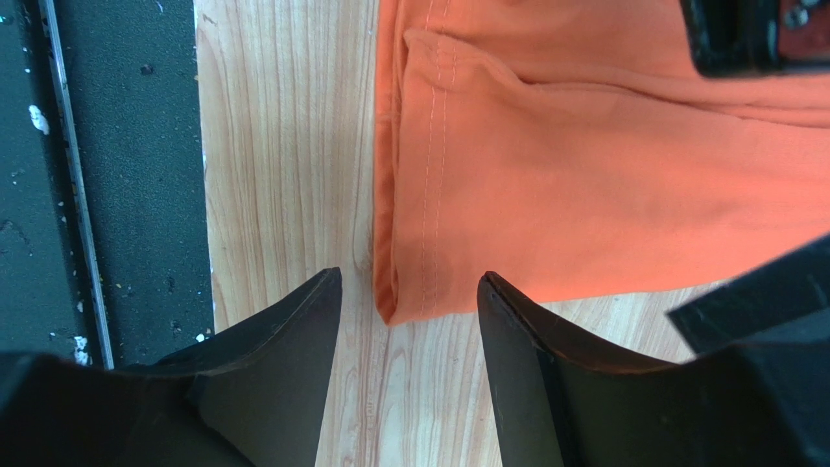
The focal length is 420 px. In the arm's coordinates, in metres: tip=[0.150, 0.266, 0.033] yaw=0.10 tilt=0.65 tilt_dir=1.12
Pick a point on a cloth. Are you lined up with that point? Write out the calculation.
Cloth: pixel (594, 174)
Spot straight below the gripper: (395, 266)
Offset right in the image ≈ 0.087 m
Offset up in the image ≈ 0.029 m
Image right, in the arm's axes = (cos(yaw), sin(yaw)) = (cos(0.10), sin(0.10)) = (0.995, 0.100)
Image up, in the arm's axes = (-sin(yaw), cos(yaw)) = (-0.100, 0.995)
Move = offset right × image right + offset up × image up = 0.087 × (0.995, 0.100) + 0.029 × (-0.100, 0.995) = (0.084, 0.038) m
Target = tip + move = (0.150, 0.266) + (0.084, 0.038) = (0.234, 0.304) m
Length of the move = √(0.084² + 0.038²) = 0.092 m
Lined up (within 0.02 m)? 0.092 ≥ 0.02, so no
